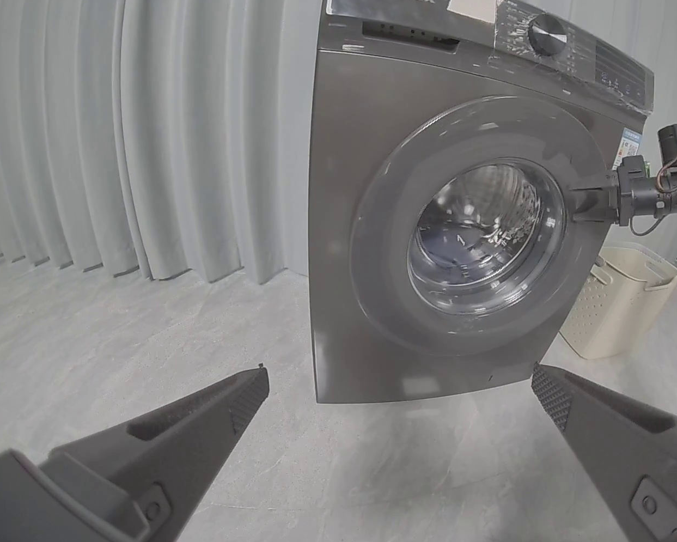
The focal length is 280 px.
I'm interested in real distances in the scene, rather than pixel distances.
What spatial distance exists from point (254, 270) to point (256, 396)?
0.97 m

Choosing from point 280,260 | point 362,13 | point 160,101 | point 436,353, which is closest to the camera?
point 362,13

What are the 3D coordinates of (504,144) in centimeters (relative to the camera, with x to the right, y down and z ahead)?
(22.9, -17.5, 32.2)

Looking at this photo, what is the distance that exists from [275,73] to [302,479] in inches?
40.77

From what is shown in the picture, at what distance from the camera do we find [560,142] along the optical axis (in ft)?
1.03

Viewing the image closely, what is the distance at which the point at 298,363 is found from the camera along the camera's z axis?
791 millimetres

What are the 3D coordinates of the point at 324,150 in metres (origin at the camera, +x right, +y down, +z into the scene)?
(-0.021, -0.151, 0.338)

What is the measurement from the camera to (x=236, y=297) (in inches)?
39.69

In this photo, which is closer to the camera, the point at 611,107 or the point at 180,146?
the point at 611,107

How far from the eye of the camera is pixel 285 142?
0.84m

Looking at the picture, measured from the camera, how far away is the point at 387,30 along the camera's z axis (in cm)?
25.1

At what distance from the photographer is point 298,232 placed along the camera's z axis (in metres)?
1.00

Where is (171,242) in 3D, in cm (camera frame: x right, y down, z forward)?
(-62.7, -8.9, 99.9)

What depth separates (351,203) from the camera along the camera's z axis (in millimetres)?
381

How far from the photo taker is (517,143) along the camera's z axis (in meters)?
0.32

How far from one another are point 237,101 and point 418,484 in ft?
3.50

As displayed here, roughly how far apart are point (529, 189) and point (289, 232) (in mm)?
797

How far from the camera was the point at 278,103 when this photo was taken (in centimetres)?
77.9

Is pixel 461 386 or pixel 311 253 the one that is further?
pixel 461 386

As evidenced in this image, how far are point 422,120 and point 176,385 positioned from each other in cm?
82.8

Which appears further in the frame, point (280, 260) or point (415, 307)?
point (280, 260)

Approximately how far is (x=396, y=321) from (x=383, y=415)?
1.076 feet

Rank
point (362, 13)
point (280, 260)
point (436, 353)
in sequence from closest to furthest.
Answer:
1. point (362, 13)
2. point (436, 353)
3. point (280, 260)
